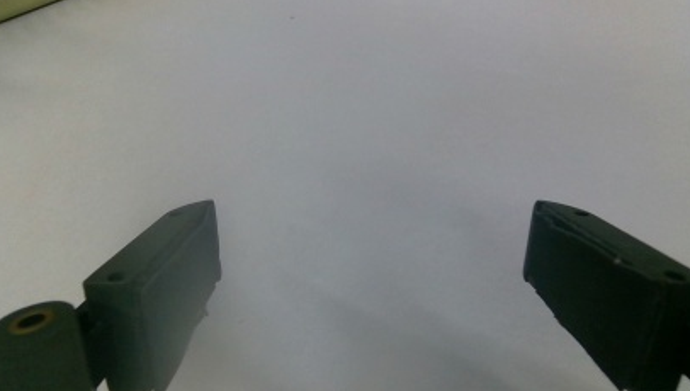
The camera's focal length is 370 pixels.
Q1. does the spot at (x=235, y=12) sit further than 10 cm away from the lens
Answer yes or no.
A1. yes

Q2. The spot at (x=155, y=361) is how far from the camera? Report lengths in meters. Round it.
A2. 0.06 m from the camera.

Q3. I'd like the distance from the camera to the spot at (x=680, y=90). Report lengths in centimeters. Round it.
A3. About 21 cm.

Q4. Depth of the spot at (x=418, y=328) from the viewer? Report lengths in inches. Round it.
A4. The spot at (x=418, y=328) sits about 5 in away.

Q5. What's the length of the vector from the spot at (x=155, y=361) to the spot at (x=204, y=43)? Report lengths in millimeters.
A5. Looks like 256 mm.

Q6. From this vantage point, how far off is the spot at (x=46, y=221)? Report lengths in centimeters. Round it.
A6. Depth: 17 cm.

